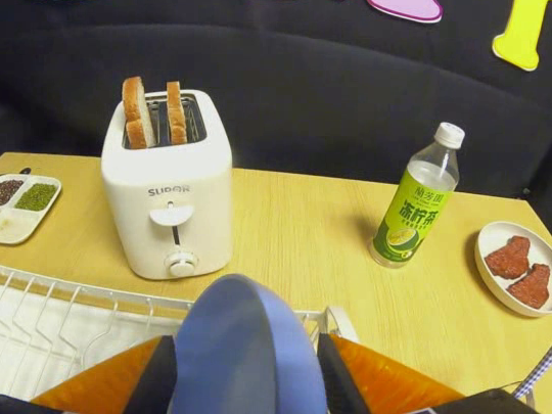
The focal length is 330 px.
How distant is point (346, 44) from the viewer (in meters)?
0.473

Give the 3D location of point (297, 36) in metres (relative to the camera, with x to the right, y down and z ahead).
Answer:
(0.039, -0.303, 0.457)

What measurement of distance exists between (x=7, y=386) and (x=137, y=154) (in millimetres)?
313

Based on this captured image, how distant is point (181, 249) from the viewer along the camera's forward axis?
317mm

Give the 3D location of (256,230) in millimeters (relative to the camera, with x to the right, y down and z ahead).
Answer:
(-26, 36, 439)

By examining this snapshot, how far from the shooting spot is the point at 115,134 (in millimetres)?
297

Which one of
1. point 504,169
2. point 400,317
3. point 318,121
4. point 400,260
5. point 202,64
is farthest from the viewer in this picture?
point 504,169

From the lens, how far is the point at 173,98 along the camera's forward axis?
1.070 ft

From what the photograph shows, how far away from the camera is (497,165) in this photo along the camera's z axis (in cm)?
68.6

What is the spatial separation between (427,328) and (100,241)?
41.7 cm

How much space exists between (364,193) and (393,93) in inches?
8.51

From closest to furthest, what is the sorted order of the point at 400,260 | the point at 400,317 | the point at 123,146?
the point at 123,146
the point at 400,317
the point at 400,260

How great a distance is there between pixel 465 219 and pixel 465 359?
287mm

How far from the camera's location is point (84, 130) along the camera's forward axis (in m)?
0.526

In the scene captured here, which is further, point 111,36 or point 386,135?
point 386,135

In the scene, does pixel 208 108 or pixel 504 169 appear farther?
pixel 504 169

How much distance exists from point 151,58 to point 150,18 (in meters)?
0.077

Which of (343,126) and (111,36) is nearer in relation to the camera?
(111,36)

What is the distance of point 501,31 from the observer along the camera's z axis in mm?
452

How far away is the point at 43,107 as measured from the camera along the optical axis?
48.0 cm

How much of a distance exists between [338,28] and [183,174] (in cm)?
39.0

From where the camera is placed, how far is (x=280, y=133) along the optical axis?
574mm

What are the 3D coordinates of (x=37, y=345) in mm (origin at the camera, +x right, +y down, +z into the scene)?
(-247, 169, 256)
